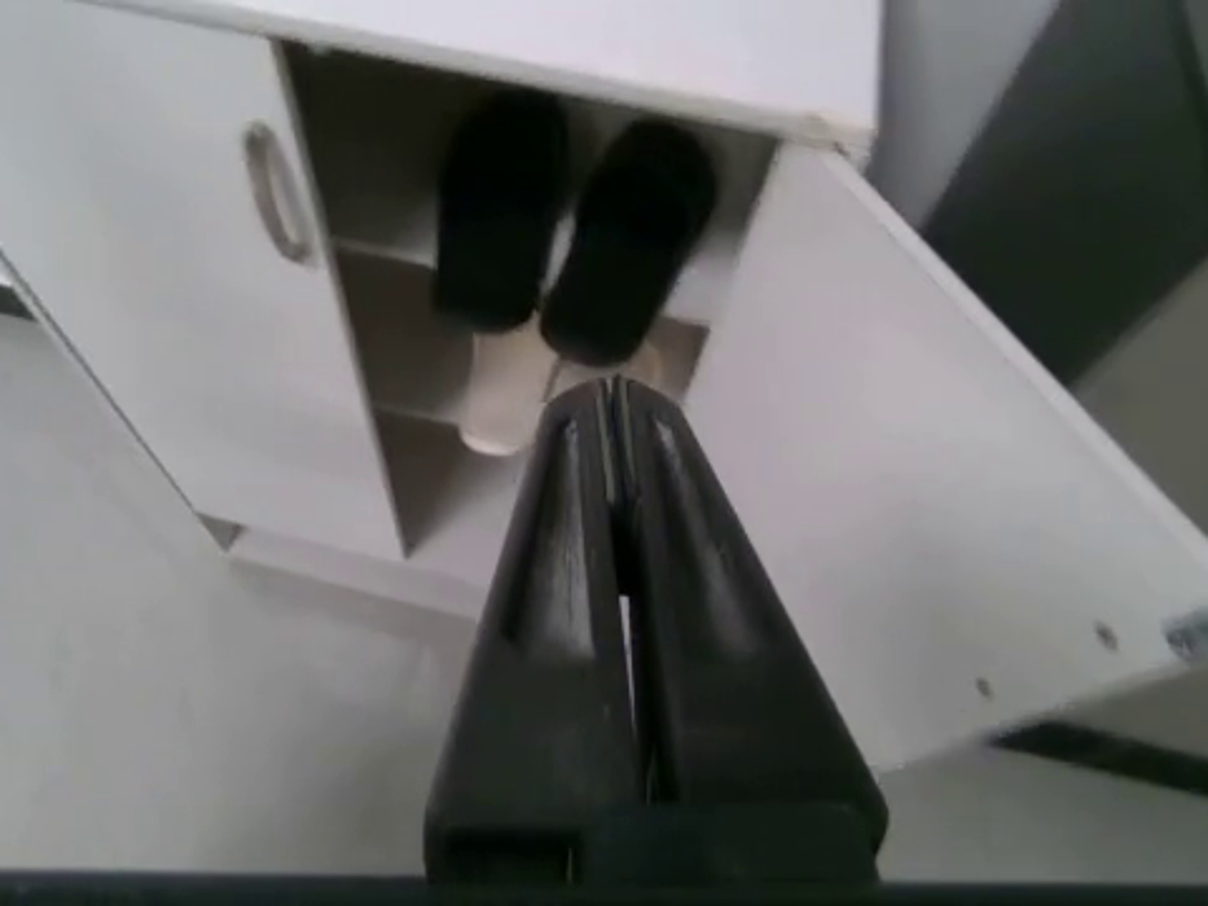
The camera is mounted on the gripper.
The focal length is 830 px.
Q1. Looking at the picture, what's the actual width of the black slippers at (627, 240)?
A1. 9.3 centimetres

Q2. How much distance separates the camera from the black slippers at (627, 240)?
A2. Close to 66.3 centimetres.

